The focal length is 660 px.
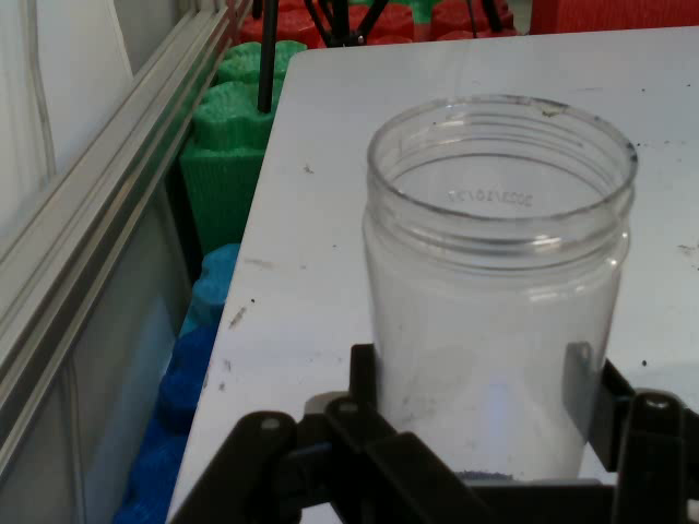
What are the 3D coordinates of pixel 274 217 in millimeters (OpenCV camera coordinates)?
(-54, -32, 477)

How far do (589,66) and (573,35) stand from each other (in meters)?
0.094

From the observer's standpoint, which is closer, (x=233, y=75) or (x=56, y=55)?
(x=56, y=55)

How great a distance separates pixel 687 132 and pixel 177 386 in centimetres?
49.4

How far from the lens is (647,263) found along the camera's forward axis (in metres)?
0.404

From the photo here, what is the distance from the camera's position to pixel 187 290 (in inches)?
38.88

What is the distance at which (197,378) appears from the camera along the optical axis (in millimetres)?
630

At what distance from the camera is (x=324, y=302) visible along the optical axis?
395 millimetres

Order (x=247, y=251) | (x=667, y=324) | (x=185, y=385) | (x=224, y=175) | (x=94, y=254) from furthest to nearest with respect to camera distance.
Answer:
(x=224, y=175), (x=185, y=385), (x=94, y=254), (x=247, y=251), (x=667, y=324)

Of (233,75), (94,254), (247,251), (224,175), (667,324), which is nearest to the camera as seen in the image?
(667,324)

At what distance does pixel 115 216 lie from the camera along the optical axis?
546 mm

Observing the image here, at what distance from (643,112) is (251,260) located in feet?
1.208

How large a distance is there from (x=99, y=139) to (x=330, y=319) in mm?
372

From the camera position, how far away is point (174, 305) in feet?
3.062

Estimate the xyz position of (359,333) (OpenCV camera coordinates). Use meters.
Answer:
(0.006, 0.040, 0.371)

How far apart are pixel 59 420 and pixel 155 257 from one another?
0.317 m

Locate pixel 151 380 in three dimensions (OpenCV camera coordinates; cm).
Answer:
(-24.8, 14.8, 83.2)

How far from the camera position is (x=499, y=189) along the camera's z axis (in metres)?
0.167

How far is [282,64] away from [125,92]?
0.217 m

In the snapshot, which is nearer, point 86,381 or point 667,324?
point 667,324

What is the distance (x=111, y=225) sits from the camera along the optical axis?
0.539 metres

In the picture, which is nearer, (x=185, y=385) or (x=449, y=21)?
(x=185, y=385)

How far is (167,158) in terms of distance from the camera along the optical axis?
0.693 m
